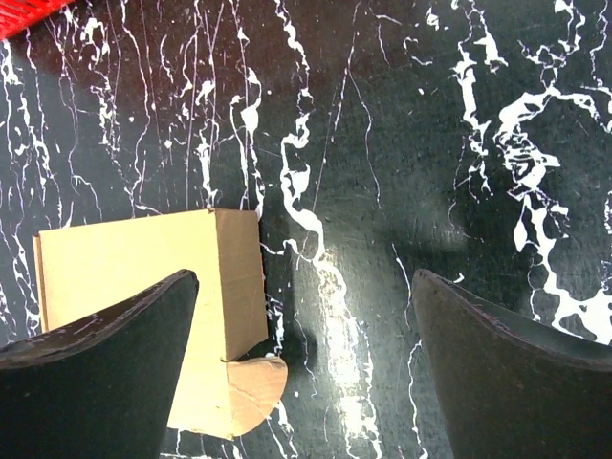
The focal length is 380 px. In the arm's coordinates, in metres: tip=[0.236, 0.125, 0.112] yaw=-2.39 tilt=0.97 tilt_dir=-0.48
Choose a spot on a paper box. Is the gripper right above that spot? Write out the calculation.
Paper box: pixel (92, 267)
Where the gripper would land: (376, 266)
Offset right in the image ~ -0.195 m
Offset up in the image ~ -0.001 m
Image right, in the arm's axes = (cos(yaw), sin(yaw)) = (cos(-2.39), sin(-2.39)) = (-0.731, -0.683)
Image up, in the arm's axes = (-sin(yaw), cos(yaw)) = (0.683, -0.731)
Move = offset right * image right + offset up * image up = -0.195 * (-0.731, -0.683) + (-0.001) * (0.683, -0.731) = (0.142, 0.134) m
Target = tip + move = (0.236, 0.125) + (0.142, 0.134) = (0.378, 0.259) m
Distance to move = sqrt(0.142**2 + 0.134**2) = 0.195 m
Lined up (within 0.02 m)? 0.195 >= 0.02, so no
